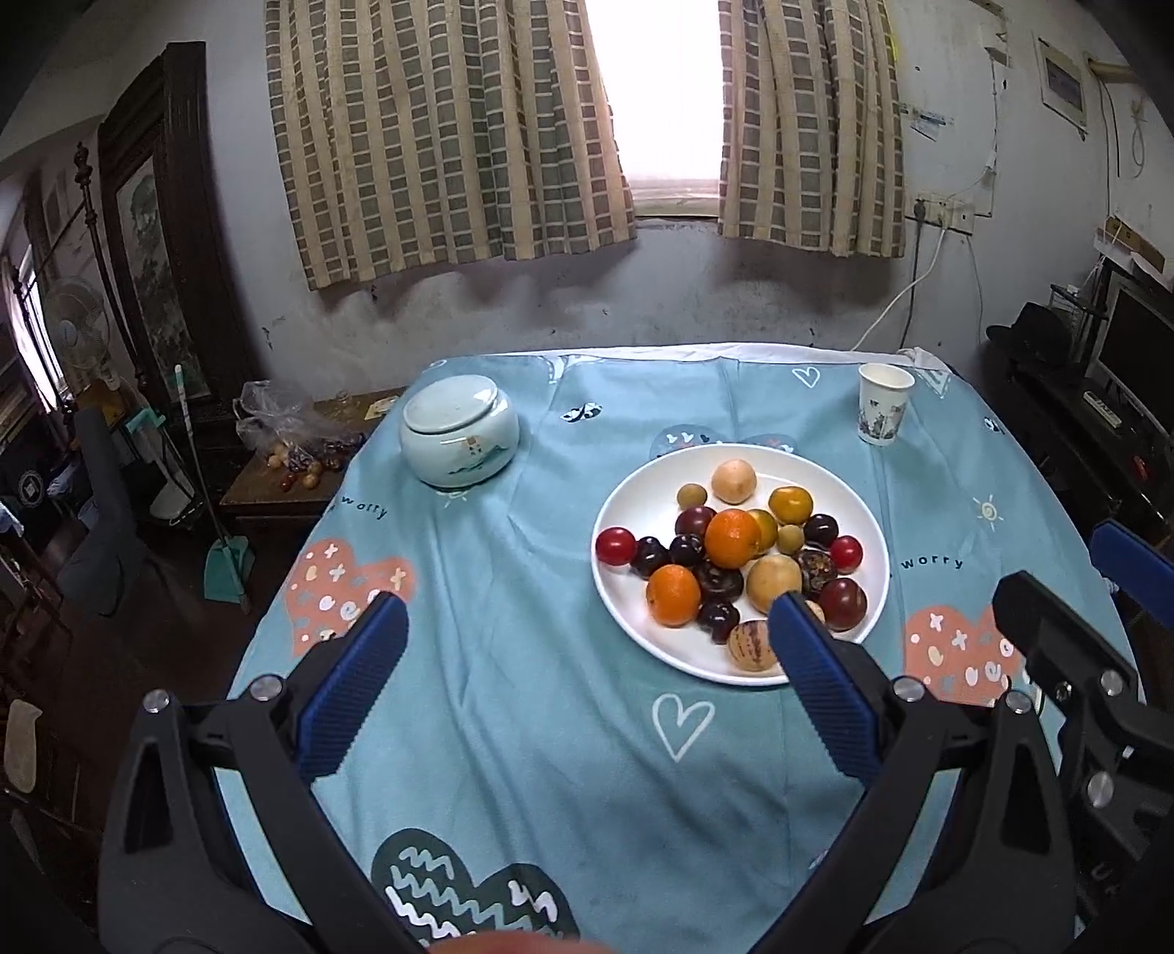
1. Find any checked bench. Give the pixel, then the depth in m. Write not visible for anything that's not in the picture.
not visible
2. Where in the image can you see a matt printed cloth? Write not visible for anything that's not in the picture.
(514, 661)
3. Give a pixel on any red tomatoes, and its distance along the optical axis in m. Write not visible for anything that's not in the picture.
(615, 546), 0.346 m
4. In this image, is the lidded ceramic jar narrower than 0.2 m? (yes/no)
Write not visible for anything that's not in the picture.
yes
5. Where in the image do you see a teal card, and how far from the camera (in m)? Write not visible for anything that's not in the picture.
not visible
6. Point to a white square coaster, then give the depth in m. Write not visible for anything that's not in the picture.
not visible
